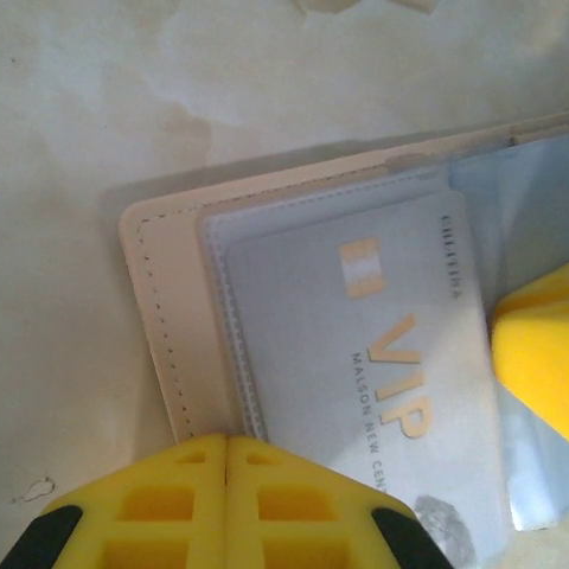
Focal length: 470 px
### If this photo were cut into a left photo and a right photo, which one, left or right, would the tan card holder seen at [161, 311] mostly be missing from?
right

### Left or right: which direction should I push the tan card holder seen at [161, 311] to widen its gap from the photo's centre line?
left

